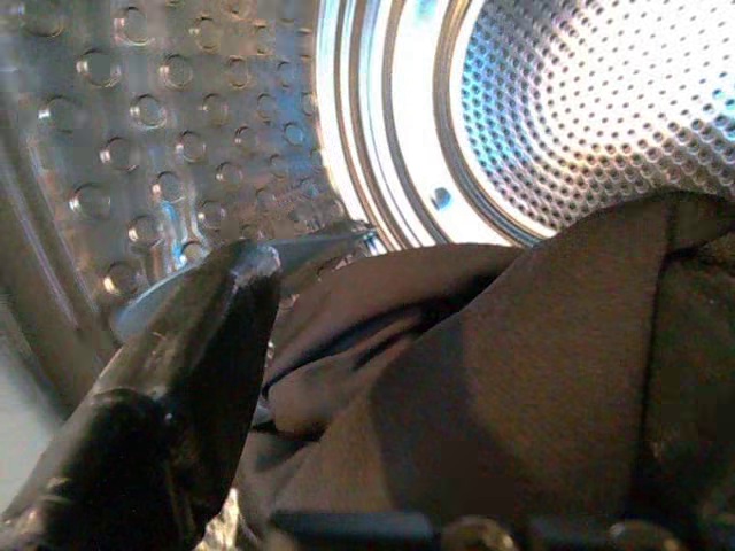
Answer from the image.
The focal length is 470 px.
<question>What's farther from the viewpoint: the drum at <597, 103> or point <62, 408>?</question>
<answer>The drum at <597, 103>.</answer>
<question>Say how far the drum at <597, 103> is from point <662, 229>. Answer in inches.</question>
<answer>Roughly 17.2 inches.</answer>
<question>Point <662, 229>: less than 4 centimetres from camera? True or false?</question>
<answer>false</answer>
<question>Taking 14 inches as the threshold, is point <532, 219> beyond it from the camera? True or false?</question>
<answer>true</answer>
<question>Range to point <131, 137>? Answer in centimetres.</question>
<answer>It's 31.3 centimetres away.</answer>
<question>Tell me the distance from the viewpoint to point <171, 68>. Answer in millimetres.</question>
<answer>It's 343 millimetres away.</answer>
